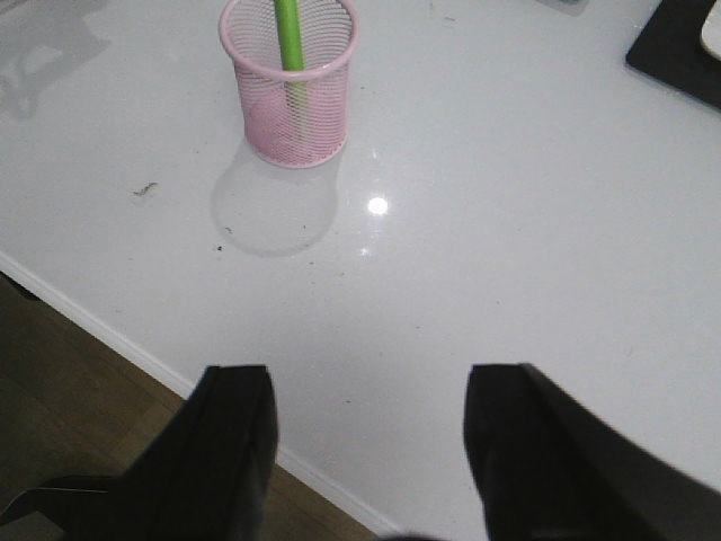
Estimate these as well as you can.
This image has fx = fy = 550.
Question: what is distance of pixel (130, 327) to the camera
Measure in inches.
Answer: 14.2 in

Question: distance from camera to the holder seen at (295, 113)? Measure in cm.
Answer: 37.1 cm

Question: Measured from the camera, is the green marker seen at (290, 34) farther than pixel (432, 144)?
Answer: no

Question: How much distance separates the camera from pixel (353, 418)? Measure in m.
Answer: 0.342 m

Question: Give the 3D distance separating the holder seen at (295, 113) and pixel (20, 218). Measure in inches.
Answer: 8.2 in

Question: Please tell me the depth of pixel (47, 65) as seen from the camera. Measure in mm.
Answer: 458 mm

